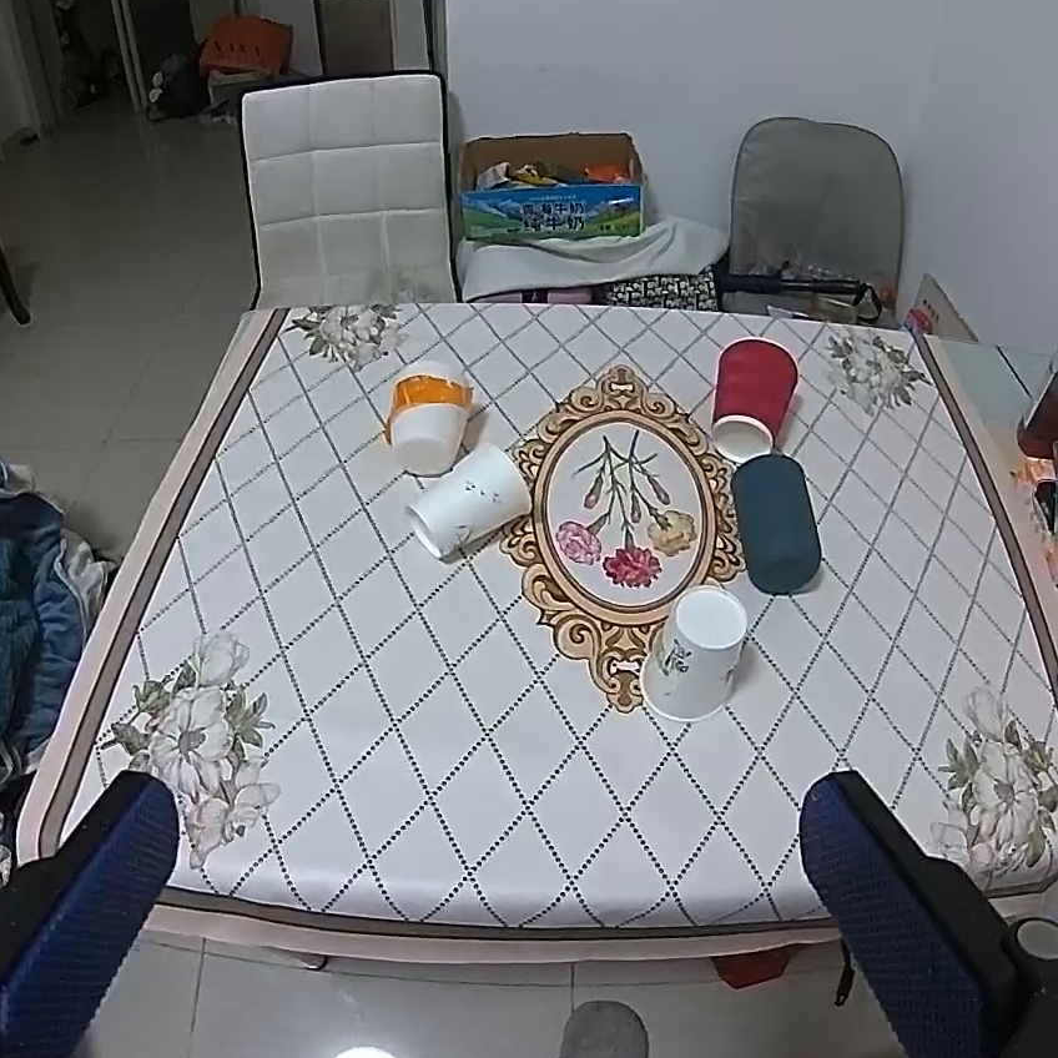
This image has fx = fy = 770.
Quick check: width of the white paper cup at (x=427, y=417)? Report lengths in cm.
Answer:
Approximately 7.3 cm
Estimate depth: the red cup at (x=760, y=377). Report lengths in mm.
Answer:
Approximately 716 mm
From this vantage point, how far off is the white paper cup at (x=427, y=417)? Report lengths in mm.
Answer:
Approximately 692 mm
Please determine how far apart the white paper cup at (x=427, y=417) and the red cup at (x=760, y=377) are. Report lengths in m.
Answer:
Approximately 0.332 m
